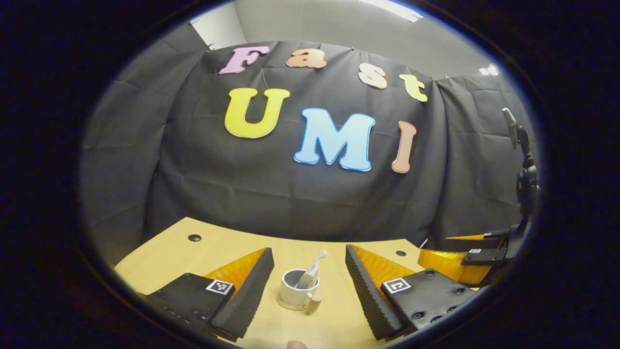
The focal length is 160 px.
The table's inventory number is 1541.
Ranking the counter at (193, 257) and the surface at (314, 150) by distance from the camera, which comes out farther? -> The surface at (314, 150)
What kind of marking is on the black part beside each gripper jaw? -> A black-and-white square marker
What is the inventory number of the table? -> The table's inventory number is 1541.
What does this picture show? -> A fisheye view of a gripper's two jaws over a light wooden table with a pale cup on it, in front of a black cloth with colorful letters spelling "Fast UMI".
